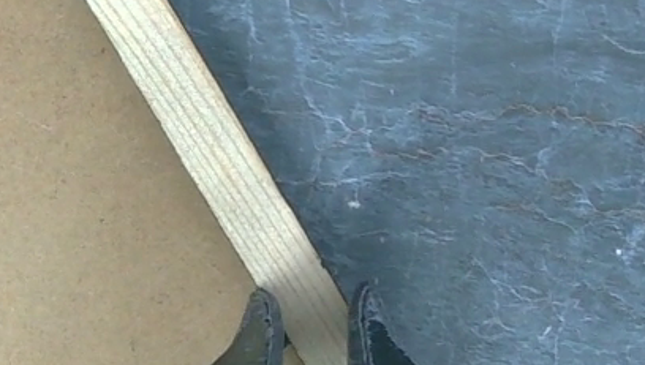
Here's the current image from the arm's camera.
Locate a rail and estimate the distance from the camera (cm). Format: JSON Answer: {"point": [173, 84], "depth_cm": 14}
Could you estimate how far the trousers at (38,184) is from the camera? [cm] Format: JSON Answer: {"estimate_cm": null}
